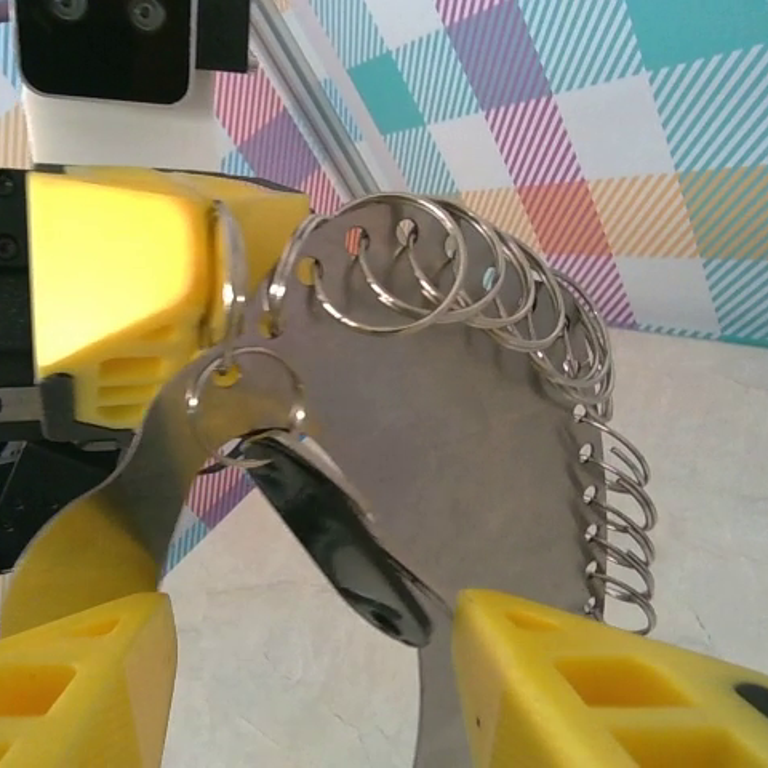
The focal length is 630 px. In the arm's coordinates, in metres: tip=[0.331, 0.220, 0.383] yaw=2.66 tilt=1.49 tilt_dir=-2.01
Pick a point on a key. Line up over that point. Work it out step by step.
Key: at (359, 546)
Spot straight below the gripper: below the image
Gap right in the image ≈ 0.009 m
Gap up in the image ≈ 0.011 m
Image right, in the arm's axes = (cos(yaw), sin(yaw)) = (cos(2.66), sin(2.66)) = (-0.886, 0.463)
Image up, in the arm's axes = (-sin(yaw), cos(yaw)) = (-0.463, -0.886)
Move = gap right × image right + gap up × image up = 0.009 × (-0.886, 0.463) + 0.011 × (-0.463, -0.886) = (-0.013, -0.006) m
Target = tip + move = (0.331, 0.220) + (-0.013, -0.006) = (0.318, 0.214) m
Length of the move = √((-0.013)² + (-0.006)²) = 0.014 m
Lined up to begin with (within 0.02 m)? 0.014 < 0.02, so yes
